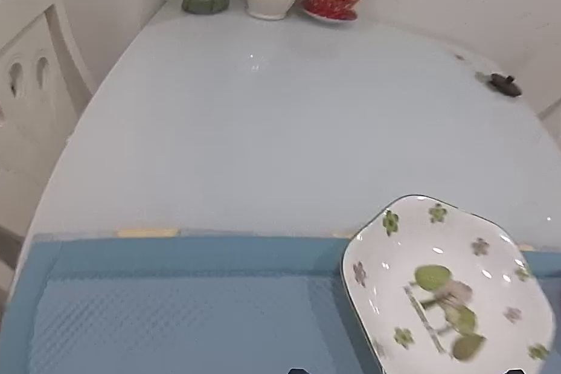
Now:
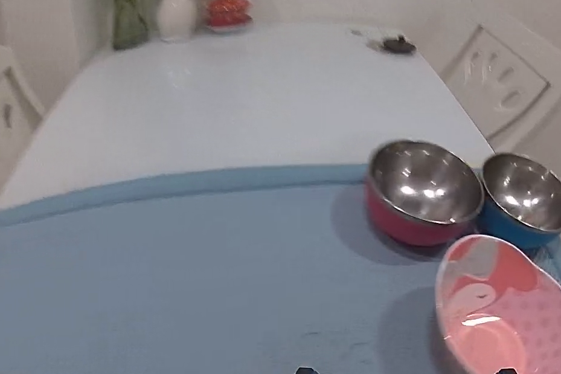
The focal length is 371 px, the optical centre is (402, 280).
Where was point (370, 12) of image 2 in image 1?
[470, 36]
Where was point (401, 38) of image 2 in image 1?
[510, 77]
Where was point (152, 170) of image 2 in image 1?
[317, 221]
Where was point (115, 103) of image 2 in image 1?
[211, 90]
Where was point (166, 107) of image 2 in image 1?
[295, 117]
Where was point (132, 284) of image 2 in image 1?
out of view
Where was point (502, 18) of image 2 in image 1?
out of view
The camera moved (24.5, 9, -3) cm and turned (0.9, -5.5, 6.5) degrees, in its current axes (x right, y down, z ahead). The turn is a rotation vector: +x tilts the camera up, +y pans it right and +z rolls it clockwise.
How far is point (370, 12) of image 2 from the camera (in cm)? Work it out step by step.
Match in image 1: (470, 36)
Lens distortion: too large to triangulate
Depth: about 75.0 cm
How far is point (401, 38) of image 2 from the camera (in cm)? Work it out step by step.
Match in image 1: (510, 77)
Lens distortion: too large to triangulate
Depth: about 69.2 cm
